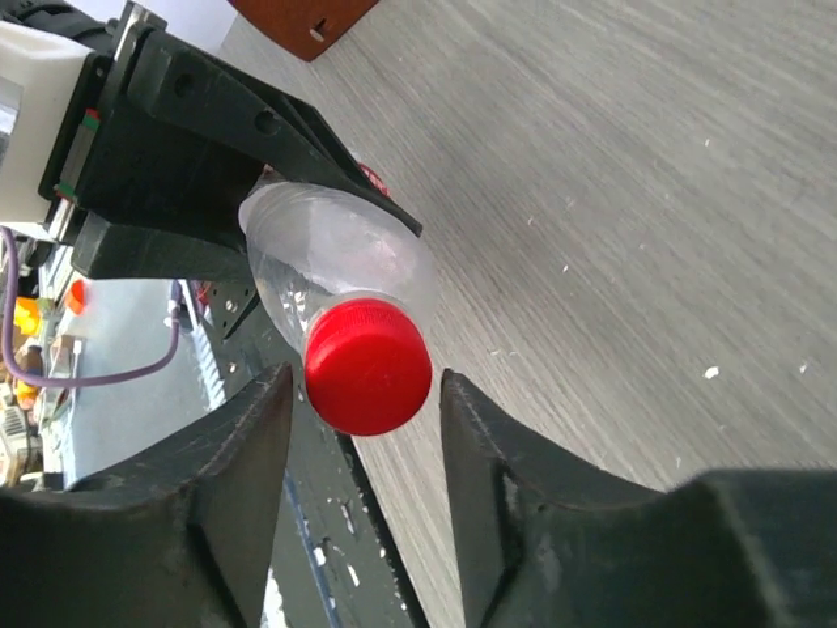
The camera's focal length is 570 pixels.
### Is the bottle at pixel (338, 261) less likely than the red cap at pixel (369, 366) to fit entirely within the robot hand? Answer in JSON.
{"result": "yes"}

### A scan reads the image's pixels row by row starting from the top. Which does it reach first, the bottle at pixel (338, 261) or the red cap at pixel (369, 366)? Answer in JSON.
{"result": "the bottle"}

